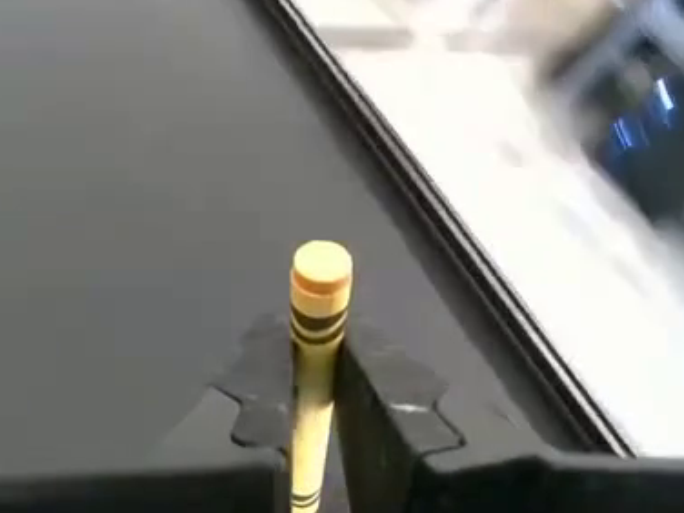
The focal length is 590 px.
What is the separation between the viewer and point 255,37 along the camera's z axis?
482 mm

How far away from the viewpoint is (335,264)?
0.312ft

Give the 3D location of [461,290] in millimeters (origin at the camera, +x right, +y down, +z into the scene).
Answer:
(77, 22, 407)

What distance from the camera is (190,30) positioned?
1.458 ft

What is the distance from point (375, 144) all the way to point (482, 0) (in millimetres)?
3265

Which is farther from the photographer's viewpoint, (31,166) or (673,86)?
(673,86)

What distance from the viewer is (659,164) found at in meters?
2.825

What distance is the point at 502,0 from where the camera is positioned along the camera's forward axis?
3.464 metres

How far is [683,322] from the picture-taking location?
2.327 m

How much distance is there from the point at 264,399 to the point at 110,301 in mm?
226

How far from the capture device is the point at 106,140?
33.6 cm

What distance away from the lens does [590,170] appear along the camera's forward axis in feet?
8.903

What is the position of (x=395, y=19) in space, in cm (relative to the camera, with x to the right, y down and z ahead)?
(23.2, -107.0, 270.5)

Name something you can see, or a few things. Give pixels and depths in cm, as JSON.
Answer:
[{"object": "yellow crayon", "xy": [313, 330], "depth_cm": 9.8}]

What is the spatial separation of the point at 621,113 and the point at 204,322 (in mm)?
3038

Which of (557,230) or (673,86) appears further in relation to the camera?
(673,86)

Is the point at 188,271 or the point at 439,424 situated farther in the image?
the point at 188,271

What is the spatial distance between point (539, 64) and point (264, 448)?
341.9cm
